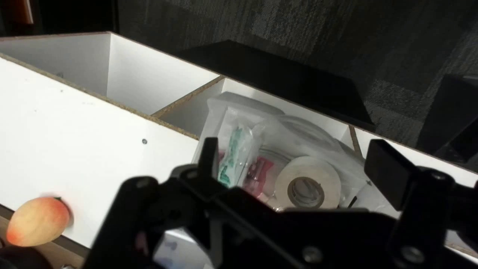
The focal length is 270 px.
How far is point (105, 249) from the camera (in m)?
0.076
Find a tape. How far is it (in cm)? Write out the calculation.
Pixel: (317, 175)
Edge pixels: (275, 183), (340, 182)
Span in the image = √((340 - 275)² + (183 - 182)²) = 65 px
Real span ≈ 4.9 cm
Depth = focal length · real span / span in the image = 270 · 4.9 / 65 = 20.4 cm
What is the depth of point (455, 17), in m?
0.871
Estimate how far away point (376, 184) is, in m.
0.149
